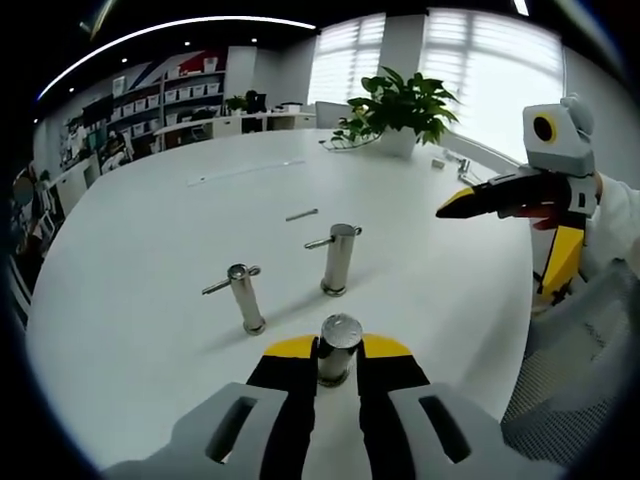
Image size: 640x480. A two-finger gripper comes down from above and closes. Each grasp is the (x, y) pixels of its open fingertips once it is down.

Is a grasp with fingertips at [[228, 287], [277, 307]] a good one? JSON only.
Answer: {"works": true}

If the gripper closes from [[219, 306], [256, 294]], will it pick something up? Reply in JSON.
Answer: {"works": false, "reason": "too_narrow"}

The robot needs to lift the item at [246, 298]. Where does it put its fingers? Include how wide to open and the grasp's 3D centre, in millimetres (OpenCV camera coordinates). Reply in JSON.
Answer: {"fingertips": [[213, 334], [260, 278]], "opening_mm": 57, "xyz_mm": [-65, 41, 130]}

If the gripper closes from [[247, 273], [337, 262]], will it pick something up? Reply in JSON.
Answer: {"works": false, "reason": "finger_hits_object"}

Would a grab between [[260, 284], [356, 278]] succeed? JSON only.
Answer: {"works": false, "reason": "slips"}

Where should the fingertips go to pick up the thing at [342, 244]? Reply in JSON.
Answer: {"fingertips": [[294, 255], [370, 272]]}

